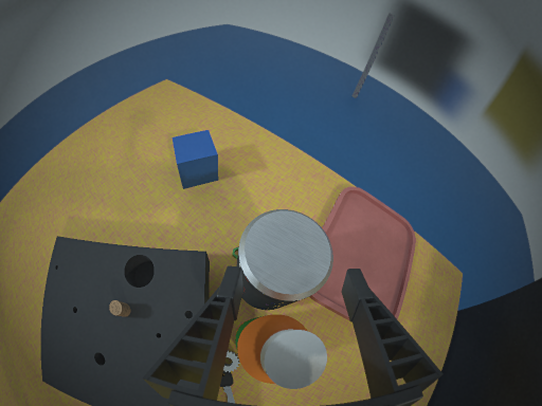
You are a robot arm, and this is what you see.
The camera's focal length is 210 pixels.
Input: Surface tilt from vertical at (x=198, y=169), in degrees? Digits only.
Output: 0
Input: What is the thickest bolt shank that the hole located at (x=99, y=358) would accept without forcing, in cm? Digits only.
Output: 1.4
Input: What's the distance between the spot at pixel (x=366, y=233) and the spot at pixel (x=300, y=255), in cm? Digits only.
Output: 19.7
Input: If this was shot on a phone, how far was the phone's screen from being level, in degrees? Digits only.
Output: 34
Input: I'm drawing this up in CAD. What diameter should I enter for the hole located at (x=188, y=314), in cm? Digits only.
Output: 0.8
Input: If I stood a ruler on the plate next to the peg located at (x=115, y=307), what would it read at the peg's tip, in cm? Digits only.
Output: 2.0
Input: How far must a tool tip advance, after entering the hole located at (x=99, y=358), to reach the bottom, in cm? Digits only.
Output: 1.6
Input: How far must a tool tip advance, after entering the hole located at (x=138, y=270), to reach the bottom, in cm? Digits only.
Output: 2.9
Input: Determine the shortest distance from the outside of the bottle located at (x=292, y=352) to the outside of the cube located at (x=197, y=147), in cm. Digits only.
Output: 19.6
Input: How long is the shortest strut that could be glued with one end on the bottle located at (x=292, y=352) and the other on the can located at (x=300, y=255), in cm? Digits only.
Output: 1.0
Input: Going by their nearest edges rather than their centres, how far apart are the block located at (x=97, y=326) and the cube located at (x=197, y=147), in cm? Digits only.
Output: 10.5
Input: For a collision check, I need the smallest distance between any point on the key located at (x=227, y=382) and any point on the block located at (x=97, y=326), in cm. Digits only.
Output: 0.5
